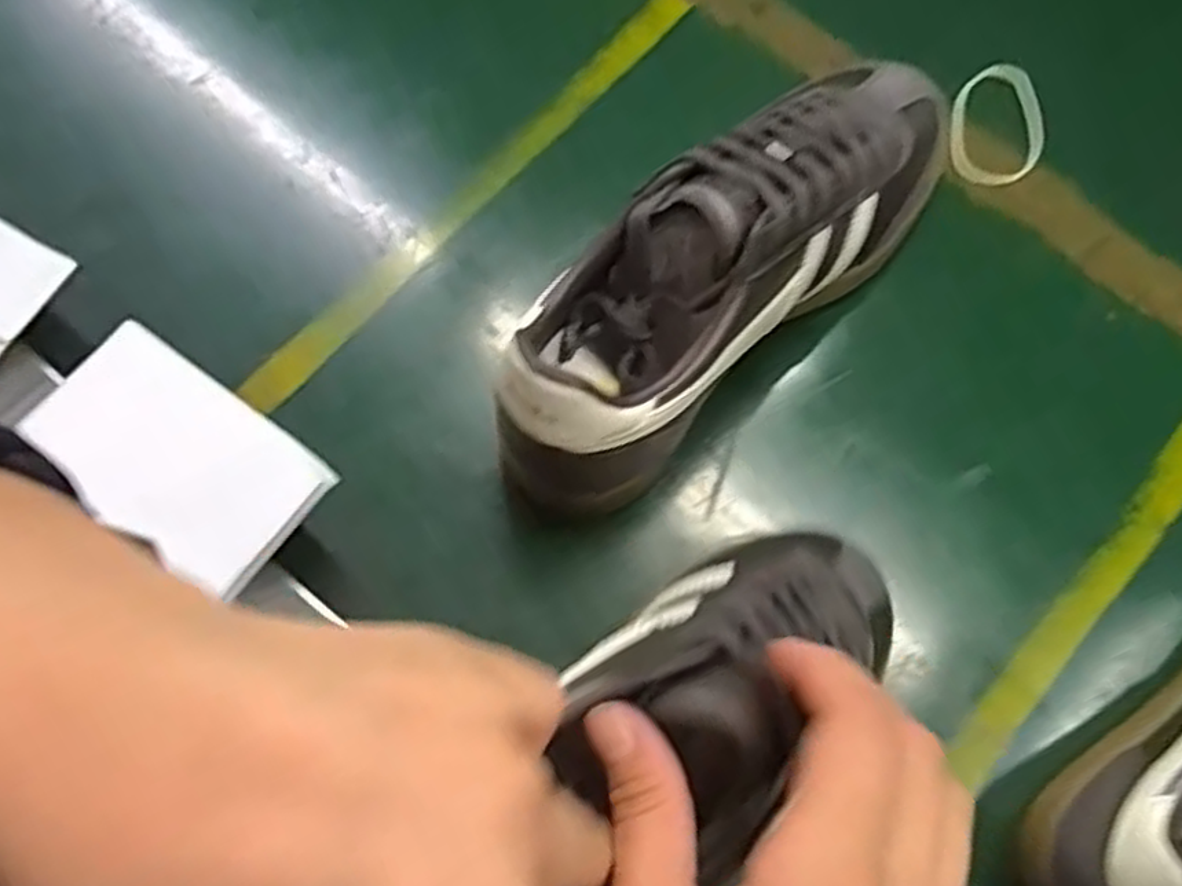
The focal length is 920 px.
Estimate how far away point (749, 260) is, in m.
0.351
